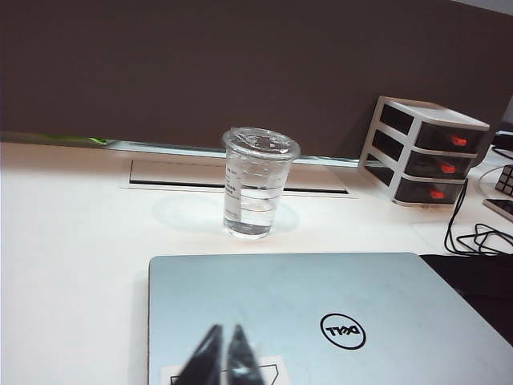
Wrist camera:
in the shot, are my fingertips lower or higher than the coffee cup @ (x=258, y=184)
Lower.
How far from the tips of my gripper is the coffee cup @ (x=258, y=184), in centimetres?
32.9 cm.
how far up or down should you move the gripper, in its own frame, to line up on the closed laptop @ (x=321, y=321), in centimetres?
Down: 17.5 cm.
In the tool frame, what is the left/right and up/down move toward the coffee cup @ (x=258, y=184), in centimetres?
Right: 0.1 cm and down: 11.5 cm.
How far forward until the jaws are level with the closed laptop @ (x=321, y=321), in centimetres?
16.3 cm.
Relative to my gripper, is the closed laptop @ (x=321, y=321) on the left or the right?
Right.
